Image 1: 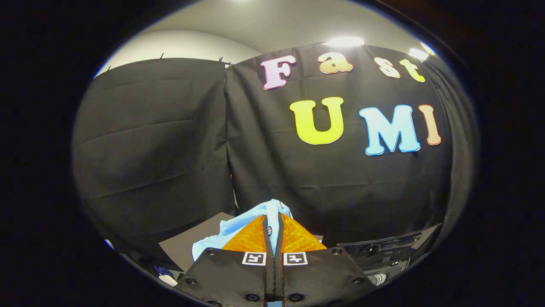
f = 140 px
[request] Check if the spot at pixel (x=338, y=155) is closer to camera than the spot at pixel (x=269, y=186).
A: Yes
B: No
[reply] A: Yes
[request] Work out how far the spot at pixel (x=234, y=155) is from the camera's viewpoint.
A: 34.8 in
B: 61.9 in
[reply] A: 34.8 in
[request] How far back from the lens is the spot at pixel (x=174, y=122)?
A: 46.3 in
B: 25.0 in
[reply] B: 25.0 in
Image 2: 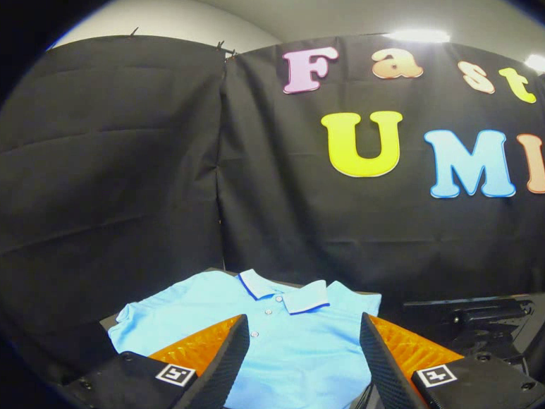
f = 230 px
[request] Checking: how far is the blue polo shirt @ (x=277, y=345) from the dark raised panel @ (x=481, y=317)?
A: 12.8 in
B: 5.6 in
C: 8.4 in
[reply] A: 12.8 in
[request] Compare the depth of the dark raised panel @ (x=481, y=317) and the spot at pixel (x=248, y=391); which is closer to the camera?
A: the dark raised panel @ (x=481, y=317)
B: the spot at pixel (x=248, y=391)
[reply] B: the spot at pixel (x=248, y=391)
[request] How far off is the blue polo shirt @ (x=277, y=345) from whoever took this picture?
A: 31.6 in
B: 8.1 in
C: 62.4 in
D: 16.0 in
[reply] B: 8.1 in
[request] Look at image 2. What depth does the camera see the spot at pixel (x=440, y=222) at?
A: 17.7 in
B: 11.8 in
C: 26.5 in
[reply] C: 26.5 in
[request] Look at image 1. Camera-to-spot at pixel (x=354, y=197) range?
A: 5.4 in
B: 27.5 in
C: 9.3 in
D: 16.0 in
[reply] B: 27.5 in
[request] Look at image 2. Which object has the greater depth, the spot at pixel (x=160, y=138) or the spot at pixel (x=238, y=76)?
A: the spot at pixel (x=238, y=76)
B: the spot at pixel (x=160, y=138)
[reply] A: the spot at pixel (x=238, y=76)
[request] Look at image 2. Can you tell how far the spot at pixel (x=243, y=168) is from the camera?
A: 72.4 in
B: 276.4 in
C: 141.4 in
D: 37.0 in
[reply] D: 37.0 in
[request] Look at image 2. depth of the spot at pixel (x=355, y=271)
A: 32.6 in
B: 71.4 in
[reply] A: 32.6 in
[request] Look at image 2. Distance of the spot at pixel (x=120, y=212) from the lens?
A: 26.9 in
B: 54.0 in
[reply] A: 26.9 in
